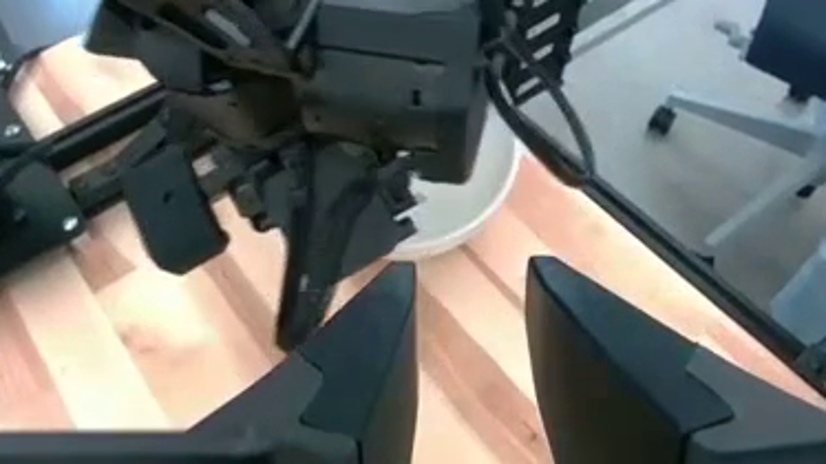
(1) Measure how far the white bowl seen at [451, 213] is from the gripper's fingertips. Answer in millimetres. No need to be exact.
Solution: approximately 373 mm
